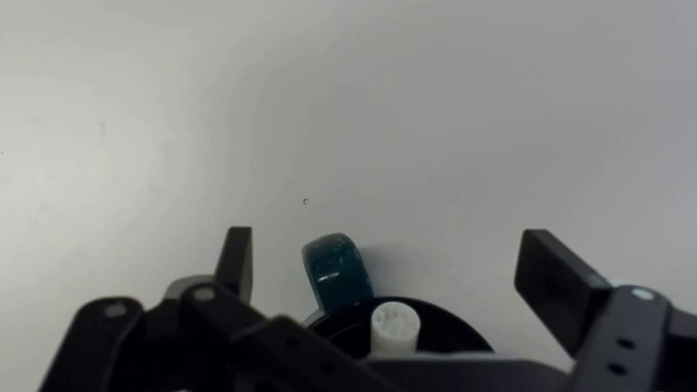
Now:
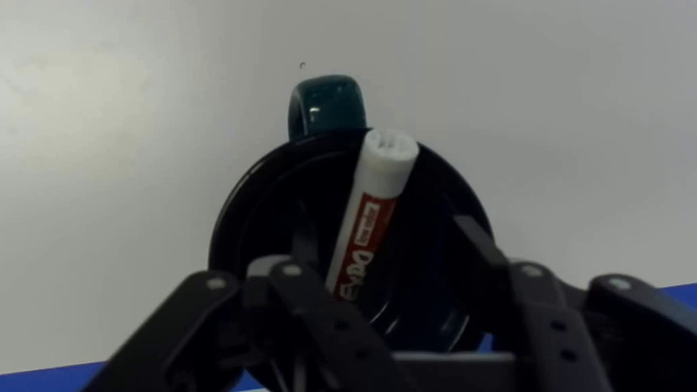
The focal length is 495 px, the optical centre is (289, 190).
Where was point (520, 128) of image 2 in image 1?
[516, 211]
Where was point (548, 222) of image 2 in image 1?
hidden
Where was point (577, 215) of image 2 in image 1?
hidden
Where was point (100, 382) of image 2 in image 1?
on the gripper
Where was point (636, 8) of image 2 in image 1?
[600, 71]
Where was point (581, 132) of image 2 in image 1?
[575, 202]
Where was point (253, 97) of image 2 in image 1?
[267, 241]
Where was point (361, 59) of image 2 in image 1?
[356, 183]
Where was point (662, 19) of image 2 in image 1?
[627, 76]
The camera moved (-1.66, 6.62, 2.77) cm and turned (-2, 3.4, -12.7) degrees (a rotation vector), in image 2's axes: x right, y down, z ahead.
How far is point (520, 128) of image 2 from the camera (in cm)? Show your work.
In image 1: (516, 211)
Lens distortion: small
With the camera's turn undone = (516, 211) rotated by (2, -3.4, 12.7) degrees = (473, 238)
Disparity in y = 238 - 128 = 110 px
Pixels from centre = 238 - 190 = 48 px
Depth = (focal length × move down - pixels from centre × move ahead) / disparity = (495 × 6.62 - 48 × 2.77) / 110 = (3276.9 - 132.96) / 110 = 3143.94 / 110 = 28.6 cm
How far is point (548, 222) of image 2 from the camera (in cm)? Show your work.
In image 1: hidden, so can't triangulate
Estimated depth ≈ 28.0 cm
